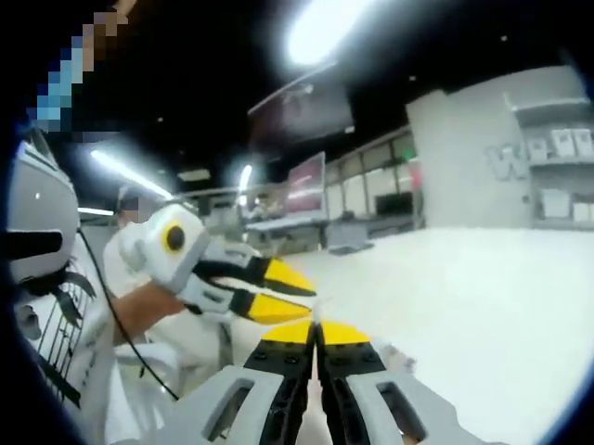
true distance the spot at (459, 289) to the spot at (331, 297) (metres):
0.22
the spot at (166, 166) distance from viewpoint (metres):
3.44
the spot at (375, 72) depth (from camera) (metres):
1.91
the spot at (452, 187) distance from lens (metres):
2.22
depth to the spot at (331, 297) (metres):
0.32
